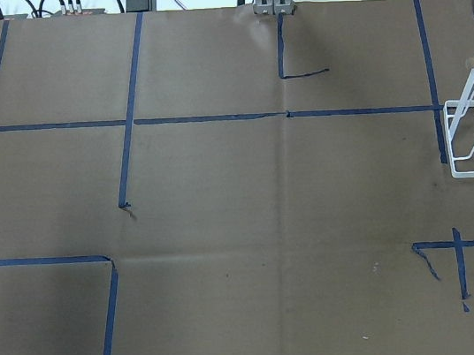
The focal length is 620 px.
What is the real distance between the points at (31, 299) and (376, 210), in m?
0.511
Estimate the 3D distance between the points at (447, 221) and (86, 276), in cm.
52.5
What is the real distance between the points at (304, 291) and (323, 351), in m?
0.088
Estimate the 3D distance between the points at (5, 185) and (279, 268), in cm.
44.9
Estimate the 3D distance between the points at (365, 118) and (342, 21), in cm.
20.3
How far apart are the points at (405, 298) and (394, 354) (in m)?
0.083
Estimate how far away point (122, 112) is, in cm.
100.1
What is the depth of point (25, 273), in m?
0.895
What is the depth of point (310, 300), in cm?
85.1
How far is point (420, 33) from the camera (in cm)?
103.5
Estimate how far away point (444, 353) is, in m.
0.811
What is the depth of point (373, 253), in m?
0.875
